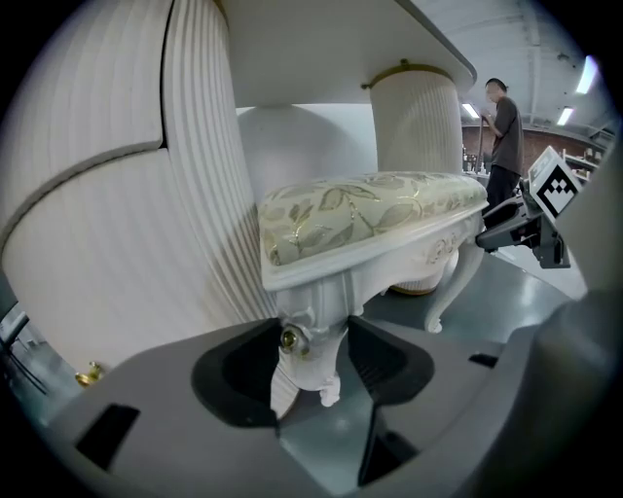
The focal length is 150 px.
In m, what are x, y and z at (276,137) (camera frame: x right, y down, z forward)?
(-0.139, -0.430, 0.477)

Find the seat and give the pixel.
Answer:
(370, 219)

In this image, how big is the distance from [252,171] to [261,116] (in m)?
0.216

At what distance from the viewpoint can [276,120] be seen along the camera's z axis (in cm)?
44.3

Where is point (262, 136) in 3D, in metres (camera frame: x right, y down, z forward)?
(-0.190, -0.423, 0.456)

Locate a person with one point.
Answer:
(505, 127)

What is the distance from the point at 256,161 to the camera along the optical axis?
19.39 inches

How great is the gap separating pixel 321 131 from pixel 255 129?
0.271m

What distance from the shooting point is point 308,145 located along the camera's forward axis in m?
0.533

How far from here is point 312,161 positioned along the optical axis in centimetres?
56.9

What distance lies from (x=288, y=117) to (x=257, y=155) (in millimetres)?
195

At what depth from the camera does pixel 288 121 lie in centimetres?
46.0

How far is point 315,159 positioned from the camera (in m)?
0.569

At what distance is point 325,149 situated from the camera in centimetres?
56.7

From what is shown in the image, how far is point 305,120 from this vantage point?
0.478m
